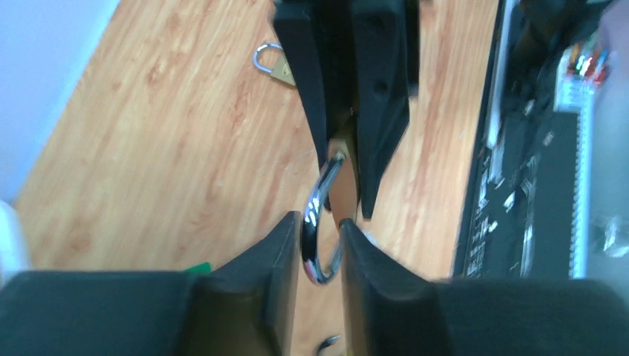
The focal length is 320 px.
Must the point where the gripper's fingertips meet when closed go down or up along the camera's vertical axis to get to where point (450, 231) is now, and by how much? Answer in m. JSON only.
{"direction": "down", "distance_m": 0.048}

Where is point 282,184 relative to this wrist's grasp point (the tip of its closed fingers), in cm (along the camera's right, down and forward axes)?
(-5.6, -1.4, 33.1)

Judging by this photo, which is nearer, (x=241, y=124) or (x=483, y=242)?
(x=483, y=242)

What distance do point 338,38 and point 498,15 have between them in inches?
19.49

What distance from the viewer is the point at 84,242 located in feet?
1.630

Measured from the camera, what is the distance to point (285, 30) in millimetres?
155

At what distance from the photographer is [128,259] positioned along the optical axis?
479mm

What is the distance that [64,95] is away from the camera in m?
0.585

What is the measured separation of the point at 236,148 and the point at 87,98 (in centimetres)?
31.7

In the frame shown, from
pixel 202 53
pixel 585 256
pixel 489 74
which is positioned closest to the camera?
pixel 585 256

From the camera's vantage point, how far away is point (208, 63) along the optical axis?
56.3 cm

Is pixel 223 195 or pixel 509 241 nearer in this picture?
pixel 509 241

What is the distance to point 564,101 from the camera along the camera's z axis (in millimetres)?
456

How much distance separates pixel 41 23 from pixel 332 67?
63.6cm

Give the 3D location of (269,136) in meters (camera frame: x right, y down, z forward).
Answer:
(-0.080, -0.071, 0.506)

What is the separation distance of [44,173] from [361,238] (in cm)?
65.6

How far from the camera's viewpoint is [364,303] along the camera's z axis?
65 millimetres

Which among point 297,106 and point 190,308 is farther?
point 297,106

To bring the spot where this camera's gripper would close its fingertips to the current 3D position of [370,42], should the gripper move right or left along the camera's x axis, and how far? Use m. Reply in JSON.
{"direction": "right", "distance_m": 0.024}

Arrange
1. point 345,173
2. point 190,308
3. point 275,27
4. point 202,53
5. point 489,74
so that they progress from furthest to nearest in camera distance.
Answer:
point 202,53 → point 489,74 → point 345,173 → point 275,27 → point 190,308

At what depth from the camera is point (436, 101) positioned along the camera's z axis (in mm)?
484

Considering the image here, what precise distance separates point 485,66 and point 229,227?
460mm

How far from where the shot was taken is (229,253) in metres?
0.462

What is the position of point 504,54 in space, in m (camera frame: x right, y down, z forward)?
(0.283, -0.195, 0.488)

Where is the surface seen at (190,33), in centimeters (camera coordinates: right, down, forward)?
(-23.9, -27.5, 58.9)

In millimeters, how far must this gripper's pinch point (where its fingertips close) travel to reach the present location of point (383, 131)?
68
